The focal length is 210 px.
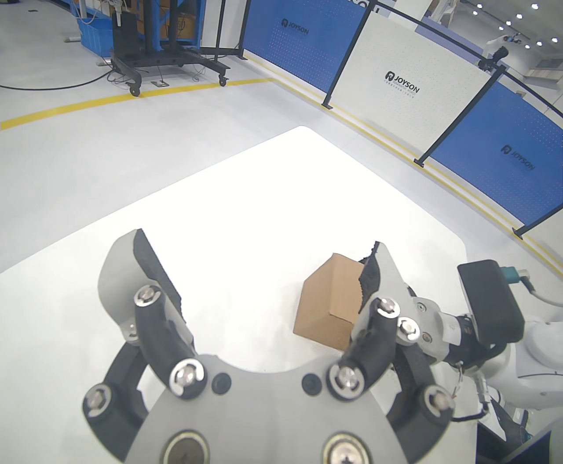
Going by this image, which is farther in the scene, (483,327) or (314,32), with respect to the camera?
(314,32)

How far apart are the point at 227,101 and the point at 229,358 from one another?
2361 millimetres

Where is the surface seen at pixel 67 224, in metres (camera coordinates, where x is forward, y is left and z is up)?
(0.889, 0.900, 0.050)

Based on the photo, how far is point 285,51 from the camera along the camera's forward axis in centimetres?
277.6

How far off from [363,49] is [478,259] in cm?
249.3

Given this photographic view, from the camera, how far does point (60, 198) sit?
0.942 meters

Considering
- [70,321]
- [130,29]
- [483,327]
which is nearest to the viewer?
[483,327]

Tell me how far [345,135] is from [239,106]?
1256 mm

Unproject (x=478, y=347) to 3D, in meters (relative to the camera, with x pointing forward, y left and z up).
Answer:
(0.210, -0.227, -0.122)

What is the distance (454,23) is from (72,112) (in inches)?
162.05

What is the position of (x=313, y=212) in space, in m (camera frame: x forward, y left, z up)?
(0.421, -0.089, 0.045)

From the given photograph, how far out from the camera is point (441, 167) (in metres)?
2.460

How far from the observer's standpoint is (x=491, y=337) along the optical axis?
0.153 m

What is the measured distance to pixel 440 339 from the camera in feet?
0.727

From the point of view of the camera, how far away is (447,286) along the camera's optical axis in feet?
1.420

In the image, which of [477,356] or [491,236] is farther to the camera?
[491,236]

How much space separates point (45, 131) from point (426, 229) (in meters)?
1.955

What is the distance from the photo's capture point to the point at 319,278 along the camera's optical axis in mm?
271

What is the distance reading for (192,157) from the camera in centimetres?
138.6

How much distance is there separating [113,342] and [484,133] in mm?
3269

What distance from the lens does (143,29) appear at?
177.0 cm

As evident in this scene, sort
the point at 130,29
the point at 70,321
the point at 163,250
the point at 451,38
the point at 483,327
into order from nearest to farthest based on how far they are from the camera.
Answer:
the point at 483,327 → the point at 70,321 → the point at 163,250 → the point at 130,29 → the point at 451,38

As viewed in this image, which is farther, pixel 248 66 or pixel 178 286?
pixel 248 66
